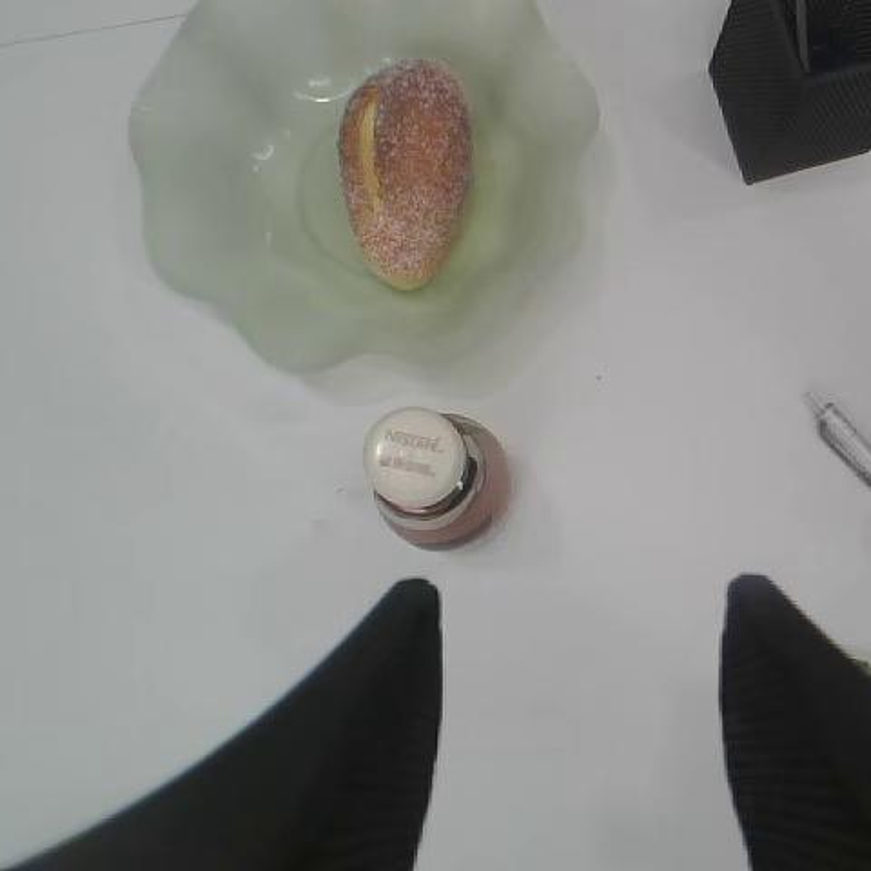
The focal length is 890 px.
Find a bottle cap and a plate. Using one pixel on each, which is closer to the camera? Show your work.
Bottle cap: pixel (414, 452), depth ~ 28.7 cm
Plate: pixel (236, 113), depth ~ 45.7 cm
Compare the depths: 28.7 < 45.7
Answer: bottle cap
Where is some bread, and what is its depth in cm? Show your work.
Location: (407, 146)
Edge pixels: (405, 62), (405, 289)
Apparent span = 289 - 62 = 227 px
Real span ~ 10.8 cm
Depth = focal length * real span / apparent span = 890 * 10.8 / 227 = 42.3 cm
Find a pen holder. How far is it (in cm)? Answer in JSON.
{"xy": [793, 113], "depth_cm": 40.5}
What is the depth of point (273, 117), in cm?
47.2
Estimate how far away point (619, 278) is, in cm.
47.4
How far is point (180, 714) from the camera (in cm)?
43.0
